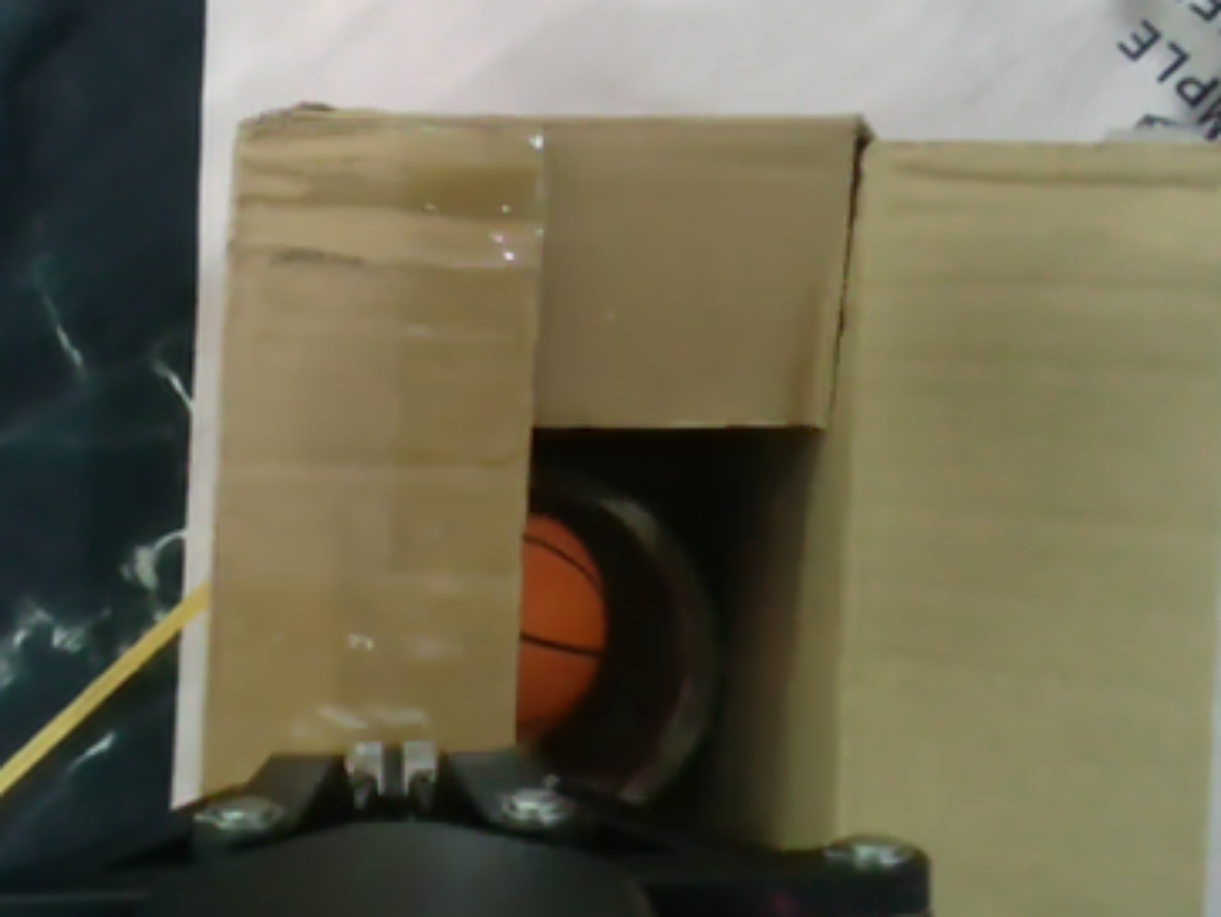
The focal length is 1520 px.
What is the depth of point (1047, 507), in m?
0.254
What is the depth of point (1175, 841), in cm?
24.4
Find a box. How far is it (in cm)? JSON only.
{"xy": [898, 328], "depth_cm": 26.5}
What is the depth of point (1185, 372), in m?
0.249
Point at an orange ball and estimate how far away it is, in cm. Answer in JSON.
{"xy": [561, 581], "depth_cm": 34.7}
